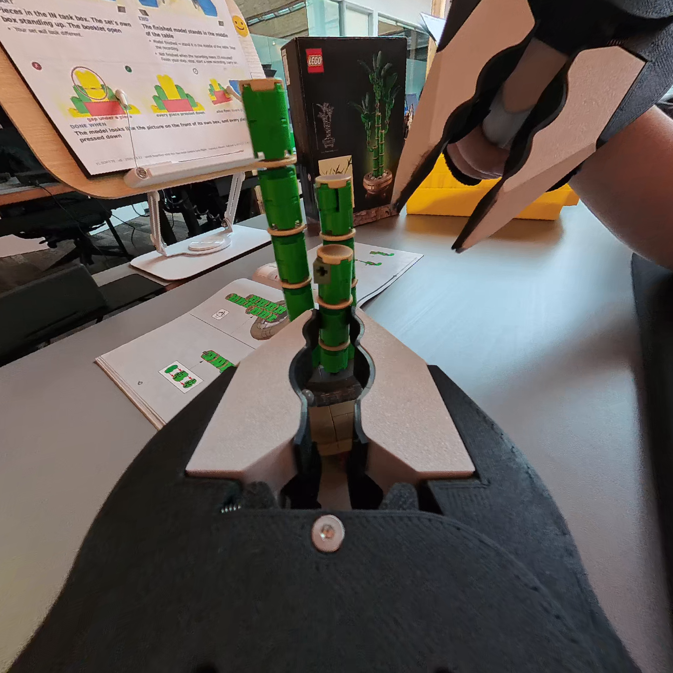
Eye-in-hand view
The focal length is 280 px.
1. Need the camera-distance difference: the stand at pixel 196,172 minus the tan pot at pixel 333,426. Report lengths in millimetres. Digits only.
235
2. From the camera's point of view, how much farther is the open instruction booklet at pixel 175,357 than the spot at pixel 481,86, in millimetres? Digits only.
154
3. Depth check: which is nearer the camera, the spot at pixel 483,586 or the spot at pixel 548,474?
spot at pixel 483,586
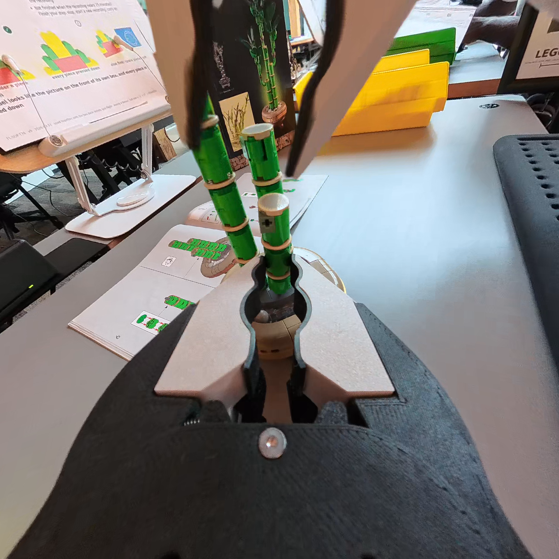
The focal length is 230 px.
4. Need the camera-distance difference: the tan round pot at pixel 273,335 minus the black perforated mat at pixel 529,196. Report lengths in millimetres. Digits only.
-105
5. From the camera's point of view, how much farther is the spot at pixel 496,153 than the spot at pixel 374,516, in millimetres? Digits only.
312
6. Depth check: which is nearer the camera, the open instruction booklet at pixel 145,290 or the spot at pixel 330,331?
spot at pixel 330,331
